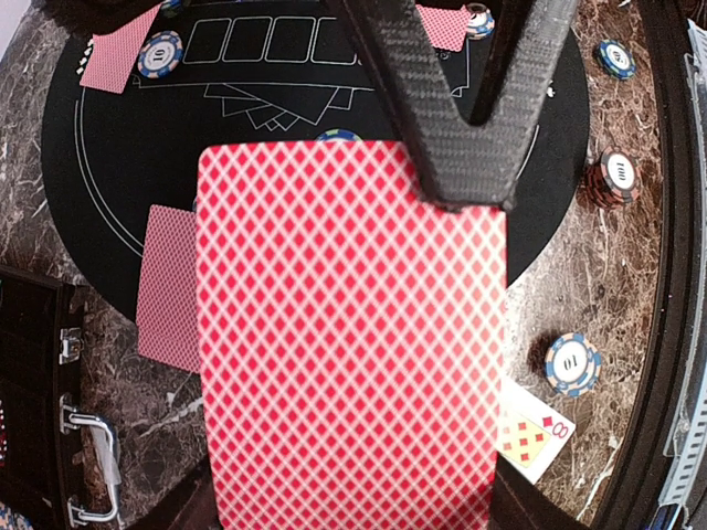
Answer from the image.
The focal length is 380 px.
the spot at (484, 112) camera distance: 2.6 in
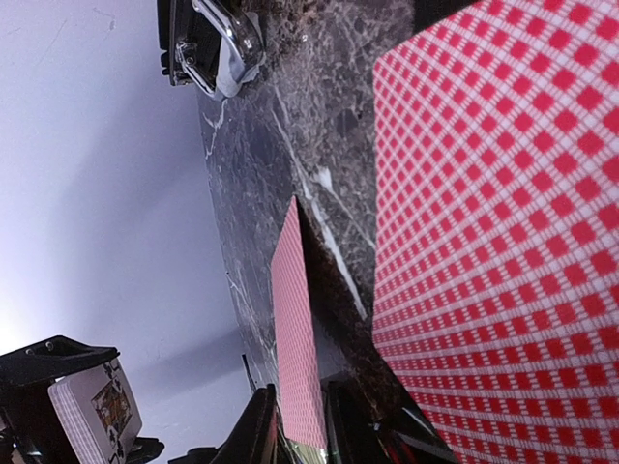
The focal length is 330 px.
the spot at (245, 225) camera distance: 9.1 in
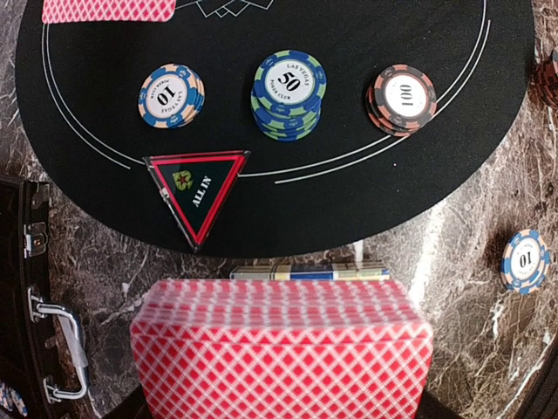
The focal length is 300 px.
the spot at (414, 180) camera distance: 6.5 in
